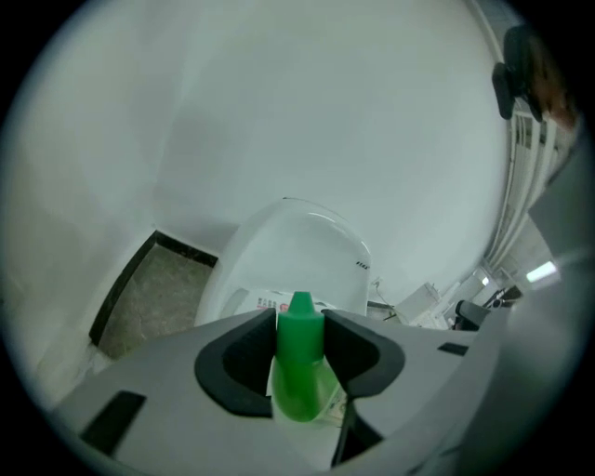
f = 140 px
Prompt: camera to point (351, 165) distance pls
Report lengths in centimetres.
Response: ~66.6 cm

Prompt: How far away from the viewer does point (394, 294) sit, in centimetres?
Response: ~158.0 cm

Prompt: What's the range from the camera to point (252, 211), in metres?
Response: ~0.717 m

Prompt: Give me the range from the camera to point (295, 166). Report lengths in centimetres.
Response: ~64.7 cm

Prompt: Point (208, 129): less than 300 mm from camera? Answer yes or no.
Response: No

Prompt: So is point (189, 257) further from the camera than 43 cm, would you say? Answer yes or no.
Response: Yes

